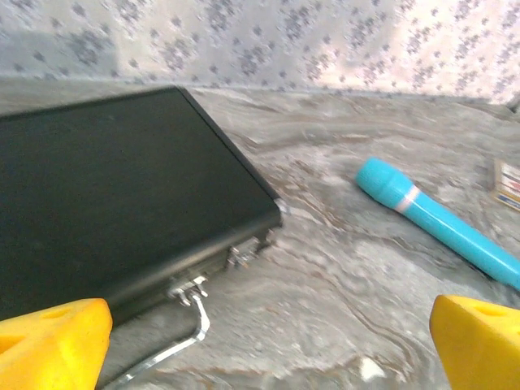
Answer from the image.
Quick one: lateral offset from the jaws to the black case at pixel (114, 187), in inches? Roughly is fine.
Estimate: 5 in left.

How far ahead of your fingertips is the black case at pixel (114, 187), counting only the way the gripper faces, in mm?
157 mm ahead.

